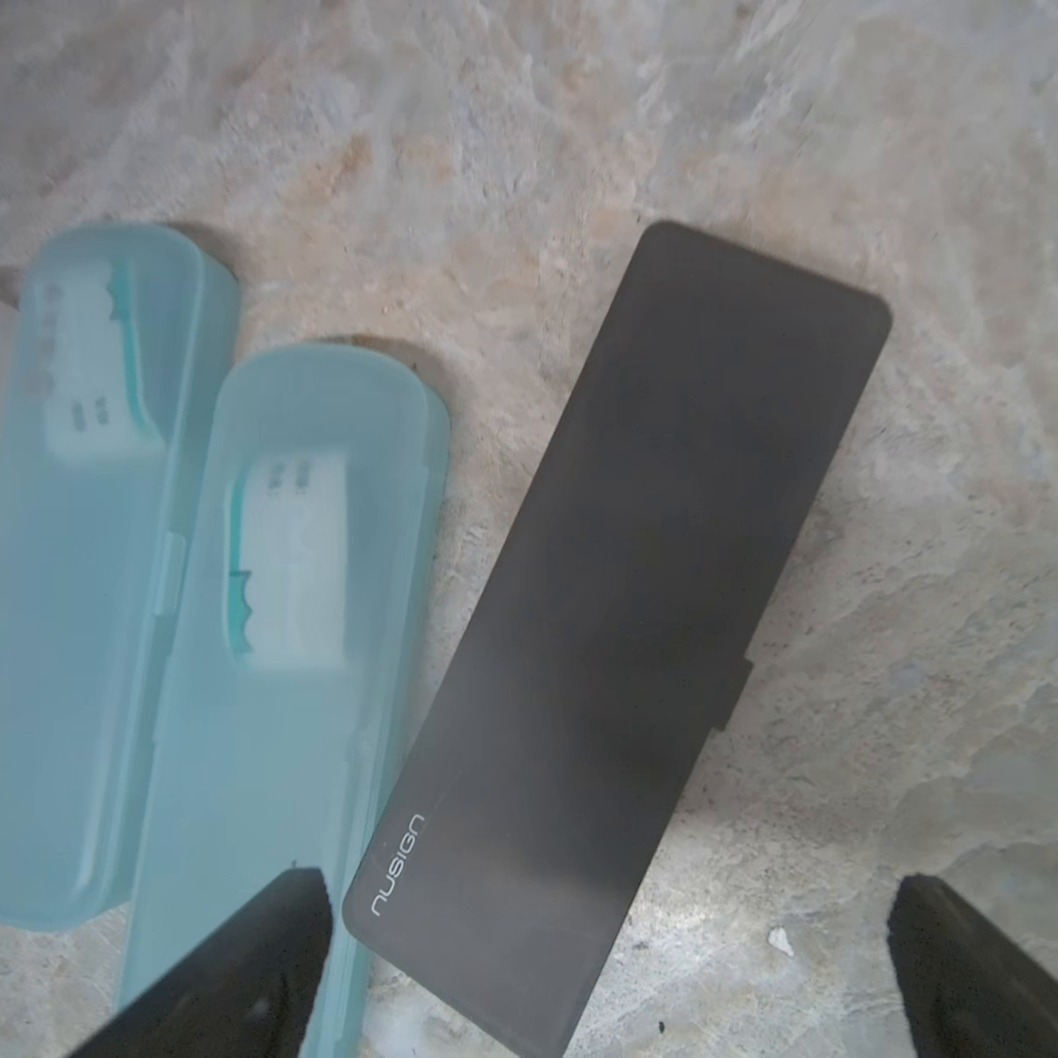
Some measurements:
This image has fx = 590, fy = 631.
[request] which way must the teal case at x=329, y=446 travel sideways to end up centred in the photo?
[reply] Right
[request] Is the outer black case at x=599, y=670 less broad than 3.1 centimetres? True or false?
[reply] False
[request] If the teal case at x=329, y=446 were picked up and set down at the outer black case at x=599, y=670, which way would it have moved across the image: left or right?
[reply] Right
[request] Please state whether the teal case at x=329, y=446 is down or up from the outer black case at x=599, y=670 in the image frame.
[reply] Up
